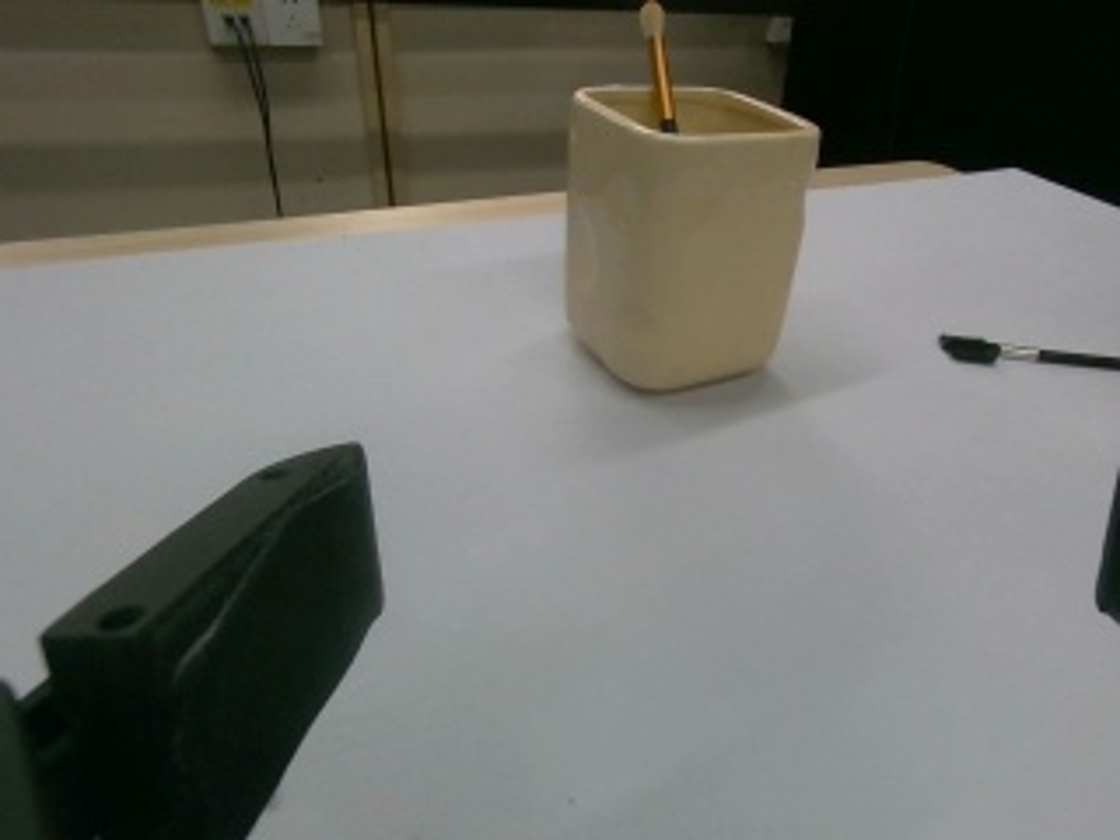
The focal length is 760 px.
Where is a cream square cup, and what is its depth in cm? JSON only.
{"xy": [684, 201], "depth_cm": 27.3}
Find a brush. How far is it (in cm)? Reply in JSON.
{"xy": [663, 78], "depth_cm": 32.3}
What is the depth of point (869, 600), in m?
0.24
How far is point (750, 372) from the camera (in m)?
0.35
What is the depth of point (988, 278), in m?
0.48
